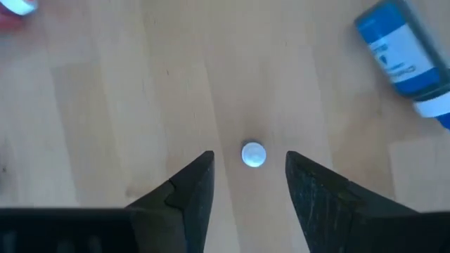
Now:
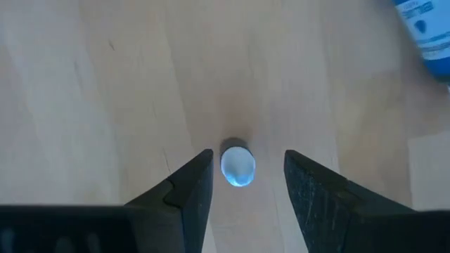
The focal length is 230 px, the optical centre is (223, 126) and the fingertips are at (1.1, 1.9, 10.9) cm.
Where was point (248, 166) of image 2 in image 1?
[261, 153]
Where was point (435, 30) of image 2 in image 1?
[393, 62]
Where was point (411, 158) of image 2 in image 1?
[391, 158]
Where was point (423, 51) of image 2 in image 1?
[389, 77]
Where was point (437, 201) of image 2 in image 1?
[416, 194]
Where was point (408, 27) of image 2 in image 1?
[376, 60]
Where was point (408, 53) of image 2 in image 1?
[380, 79]
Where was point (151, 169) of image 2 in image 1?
[189, 158]
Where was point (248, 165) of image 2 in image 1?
[261, 152]
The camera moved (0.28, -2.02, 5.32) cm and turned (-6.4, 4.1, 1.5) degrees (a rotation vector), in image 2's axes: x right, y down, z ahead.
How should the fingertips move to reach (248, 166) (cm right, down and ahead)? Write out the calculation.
Same point in image 1: (261, 153)
Lens distortion: small
Without the rotation = (261, 153) rotated by (6.4, -4.1, -1.5) degrees = (244, 126)
Disparity in y = 126 − 166 = -40 px
Pixels from centre = 126 − 126 = 0 px
Depth = (focal length × move down − pixels from centre × move ahead) ÷ disparity = (230 × (-2.02) − 0 × 5.32) ÷ (-40) = (-464.6 − 0) ÷ (-40) = -464.6 ÷ (-40) = 11.6 cm
Right of the camera = (x − centre x) × depth ÷ focal length = (248 − 223) × 11.6 ÷ 230 = 1.3 cm
Down from the camera = (y − centre y) × depth ÷ focal length = (166 − 126) × 11.6 ÷ 230 = 2.0 cm
From the fingertips = (right, down, depth) − fingertips = (1.3, 2.0, 11.6) − (1.1, 1.9, 10.9) = (0.2, 0.1, 0.7) cm
Is that point where the fingertips would close? maybe
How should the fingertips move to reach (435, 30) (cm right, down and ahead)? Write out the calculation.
Same point in image 1: (393, 62)
Lens distortion: small
Without the rotation = (393, 62) rotated by (6.4, -4.1, -1.5) degrees = (373, 33)
Disparity in x = 373 − 435 = -62 px
Pixels from centre = 373 − 223 = 150 px
Depth = (focal length × move right − pixels from centre × move ahead) ÷ disparity = (230 × 0.28 − 150 × 5.32) ÷ (-62) = (64.4 − 798) ÷ (-62) = -733.6 ÷ (-62) = 11.8 cm
Right of the camera = (x − centre x) × depth ÷ focal length = (435 − 223) × 11.8 ÷ 230 = 10.9 cm
Down from the camera = (y − centre y) × depth ÷ focal length = (30 − 126) × 11.8 ÷ 230 = -4.9 cm
From the fingertips = (right, down, depth) − fingertips = (10.9, -4.9, 11.8) − (1.1, 1.9, 10.9) = (9.8, -6.8, 0.9) cm
Is that point where the fingertips would close? no
